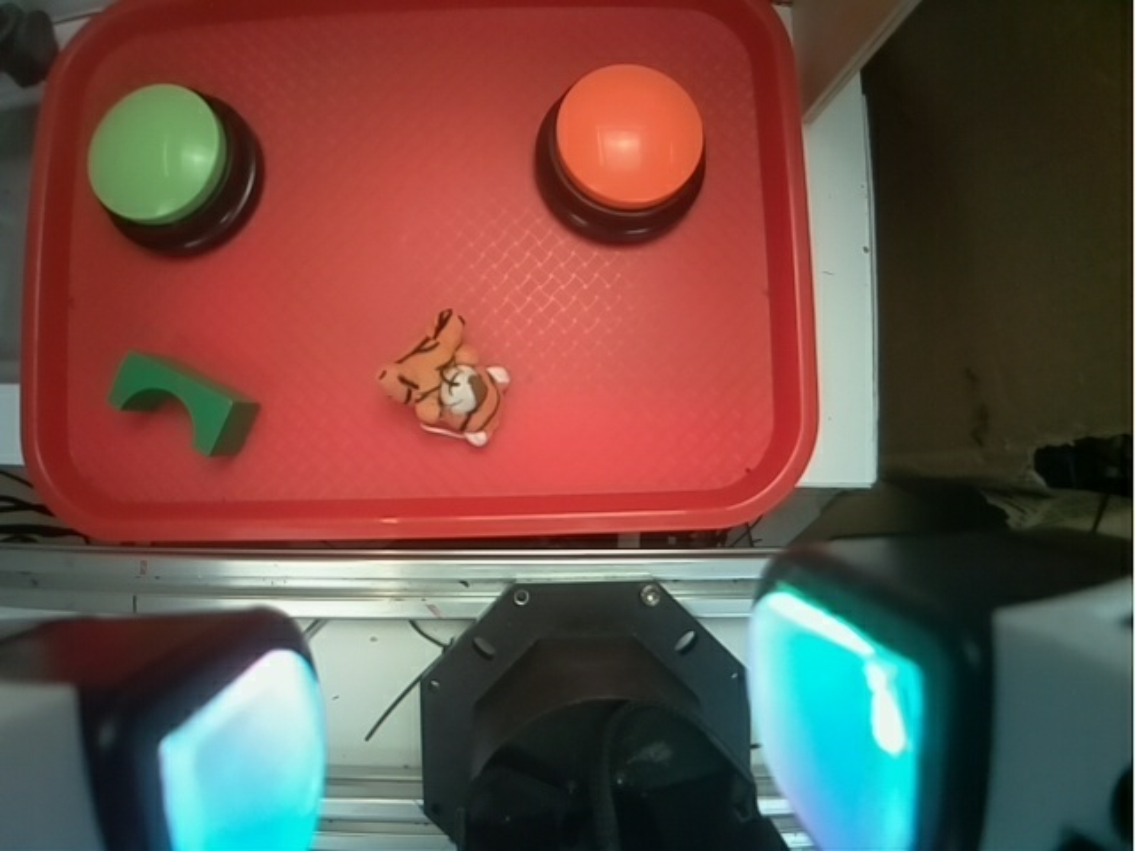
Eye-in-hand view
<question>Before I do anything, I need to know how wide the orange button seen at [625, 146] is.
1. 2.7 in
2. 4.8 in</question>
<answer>1</answer>
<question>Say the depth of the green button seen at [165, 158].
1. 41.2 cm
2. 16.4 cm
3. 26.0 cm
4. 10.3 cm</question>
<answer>3</answer>
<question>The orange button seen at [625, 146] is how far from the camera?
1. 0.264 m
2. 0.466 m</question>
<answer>1</answer>
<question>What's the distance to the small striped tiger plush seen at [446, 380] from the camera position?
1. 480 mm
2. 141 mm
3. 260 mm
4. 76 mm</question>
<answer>3</answer>
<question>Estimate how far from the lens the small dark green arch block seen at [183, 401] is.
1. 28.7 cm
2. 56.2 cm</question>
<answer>1</answer>
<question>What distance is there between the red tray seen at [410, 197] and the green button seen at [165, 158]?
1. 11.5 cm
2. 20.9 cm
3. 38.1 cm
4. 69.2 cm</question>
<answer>1</answer>
